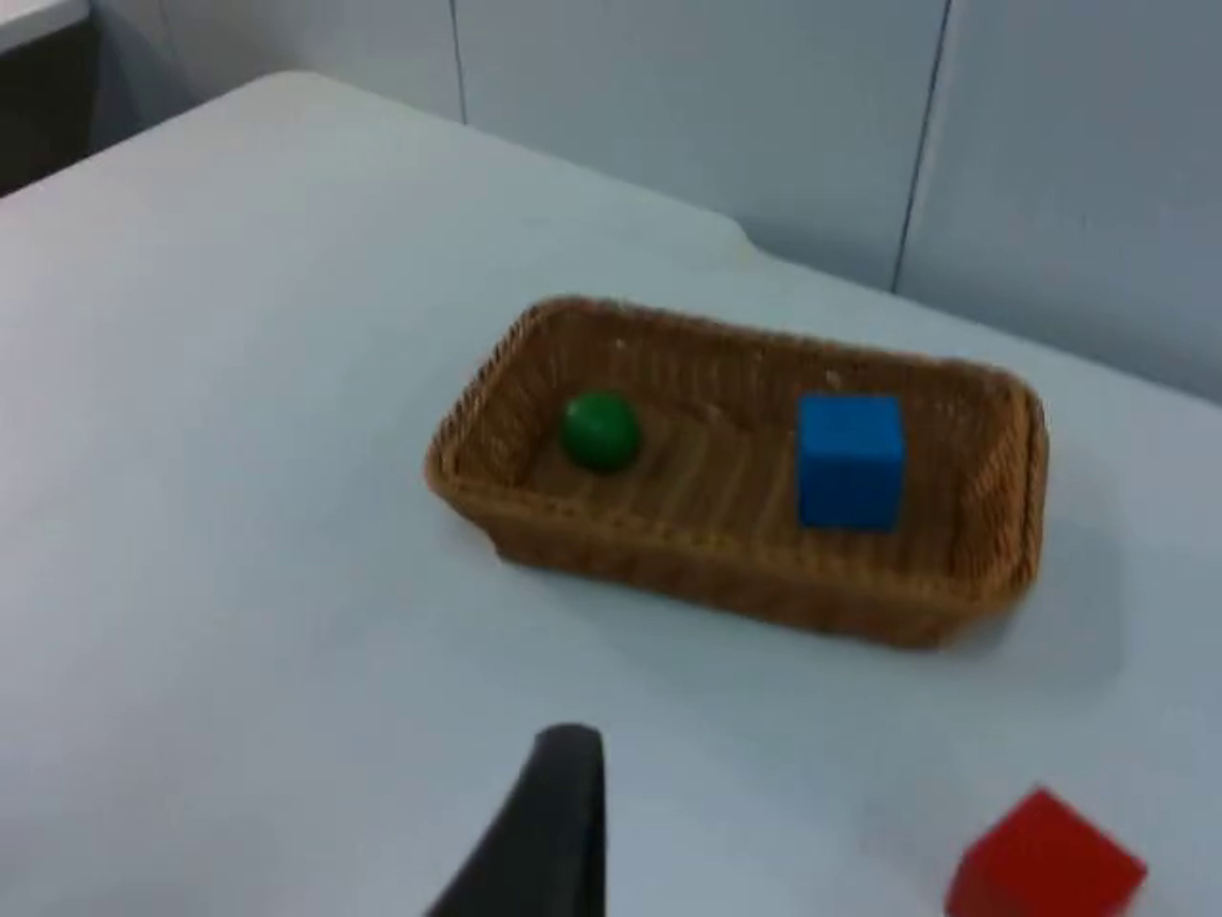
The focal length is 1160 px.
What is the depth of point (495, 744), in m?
0.532
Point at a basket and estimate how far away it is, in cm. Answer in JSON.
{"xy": [709, 562], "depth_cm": 53.4}
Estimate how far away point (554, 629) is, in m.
0.581
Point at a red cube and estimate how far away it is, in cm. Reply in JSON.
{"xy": [1043, 866], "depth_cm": 43.0}
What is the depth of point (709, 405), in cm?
67.8
